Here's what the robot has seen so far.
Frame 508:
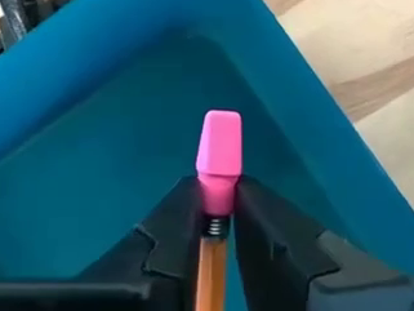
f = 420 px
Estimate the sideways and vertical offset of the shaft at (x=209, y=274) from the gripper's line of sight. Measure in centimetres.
left 0.4, down 1.3
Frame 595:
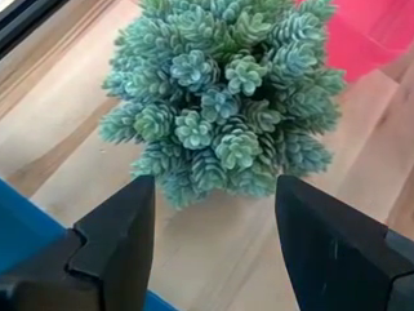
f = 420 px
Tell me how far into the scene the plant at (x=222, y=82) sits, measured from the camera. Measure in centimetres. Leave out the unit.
20.6
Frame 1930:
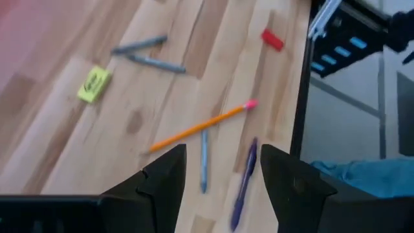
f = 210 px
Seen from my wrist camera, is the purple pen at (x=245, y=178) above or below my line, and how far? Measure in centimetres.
down 13.6
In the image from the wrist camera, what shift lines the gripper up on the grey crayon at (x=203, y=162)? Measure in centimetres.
left 1.7, down 10.4
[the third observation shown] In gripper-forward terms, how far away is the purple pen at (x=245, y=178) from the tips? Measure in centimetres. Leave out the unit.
16.8
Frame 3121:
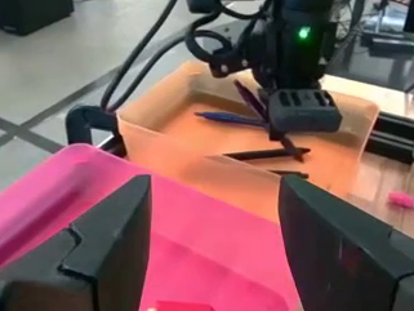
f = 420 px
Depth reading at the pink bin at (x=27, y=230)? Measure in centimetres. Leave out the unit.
39.9
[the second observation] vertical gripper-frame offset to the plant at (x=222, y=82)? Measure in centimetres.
up 0.4
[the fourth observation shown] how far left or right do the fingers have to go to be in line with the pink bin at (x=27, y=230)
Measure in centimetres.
left 16.1
